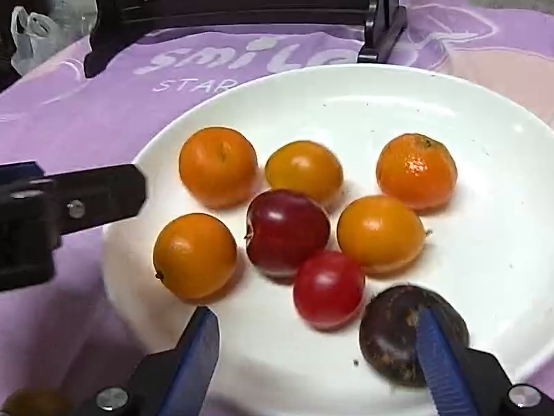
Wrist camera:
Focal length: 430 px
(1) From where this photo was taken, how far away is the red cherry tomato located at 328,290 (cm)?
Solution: 16.5 centimetres
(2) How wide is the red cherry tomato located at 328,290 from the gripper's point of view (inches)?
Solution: 1.1 inches
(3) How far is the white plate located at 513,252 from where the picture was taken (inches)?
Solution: 7.8 inches
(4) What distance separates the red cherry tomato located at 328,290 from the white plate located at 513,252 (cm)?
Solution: 9.9 centimetres
